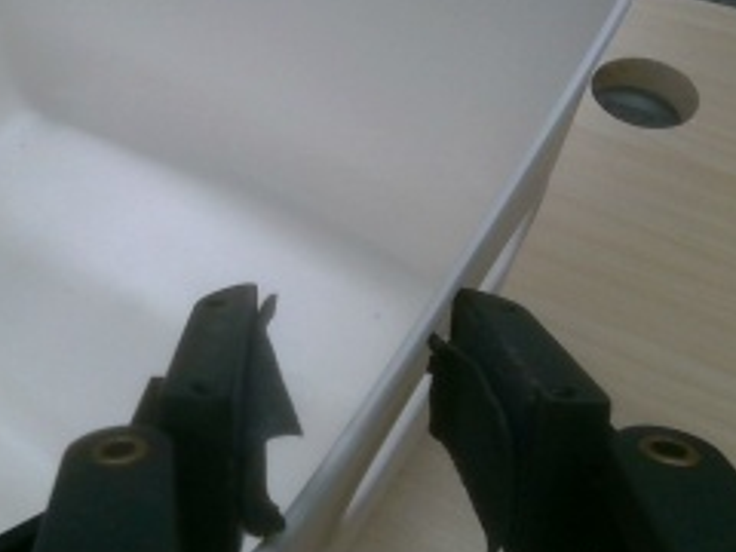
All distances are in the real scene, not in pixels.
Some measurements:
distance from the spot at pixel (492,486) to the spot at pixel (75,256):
231 millimeters.
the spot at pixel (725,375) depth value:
259 millimeters.
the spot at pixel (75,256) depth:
265 millimeters.
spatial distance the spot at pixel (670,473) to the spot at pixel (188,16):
242 millimeters.
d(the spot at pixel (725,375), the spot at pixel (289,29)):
203 millimeters.
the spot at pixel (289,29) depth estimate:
240 millimeters.
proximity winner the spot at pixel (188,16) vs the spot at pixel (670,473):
The spot at pixel (670,473).
